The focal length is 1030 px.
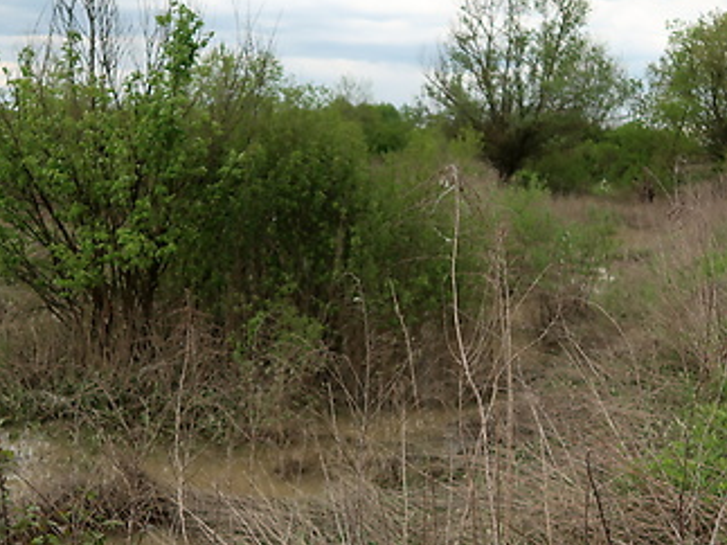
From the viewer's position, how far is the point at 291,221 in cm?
887

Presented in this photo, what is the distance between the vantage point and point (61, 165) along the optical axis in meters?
8.22

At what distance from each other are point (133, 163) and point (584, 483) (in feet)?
16.6

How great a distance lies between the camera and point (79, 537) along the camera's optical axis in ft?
10.8

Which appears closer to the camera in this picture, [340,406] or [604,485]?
[604,485]

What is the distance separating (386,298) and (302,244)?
0.97 m

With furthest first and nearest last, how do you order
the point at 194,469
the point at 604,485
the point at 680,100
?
the point at 680,100 → the point at 194,469 → the point at 604,485

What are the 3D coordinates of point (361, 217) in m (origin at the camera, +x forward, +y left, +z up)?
(8.77, 0.02, 0.47)

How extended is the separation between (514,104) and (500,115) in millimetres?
652

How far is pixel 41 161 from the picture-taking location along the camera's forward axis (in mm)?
8336

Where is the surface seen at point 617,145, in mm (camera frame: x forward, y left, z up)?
(33144, -8169, 4090)

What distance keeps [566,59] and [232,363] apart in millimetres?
27778

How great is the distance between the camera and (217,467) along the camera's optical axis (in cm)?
730

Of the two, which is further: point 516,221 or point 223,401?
point 516,221

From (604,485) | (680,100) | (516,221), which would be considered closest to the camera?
(604,485)

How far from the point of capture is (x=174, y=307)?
29.7ft

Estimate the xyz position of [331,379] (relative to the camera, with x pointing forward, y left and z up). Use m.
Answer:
(8.83, 0.27, -0.92)

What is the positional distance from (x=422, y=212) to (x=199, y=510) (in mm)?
3830

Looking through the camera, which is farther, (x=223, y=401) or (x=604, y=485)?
(x=223, y=401)

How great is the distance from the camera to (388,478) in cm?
601

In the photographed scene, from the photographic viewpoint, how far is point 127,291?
889 cm

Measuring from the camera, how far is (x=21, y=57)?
27.8ft

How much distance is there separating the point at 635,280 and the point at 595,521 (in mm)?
7592
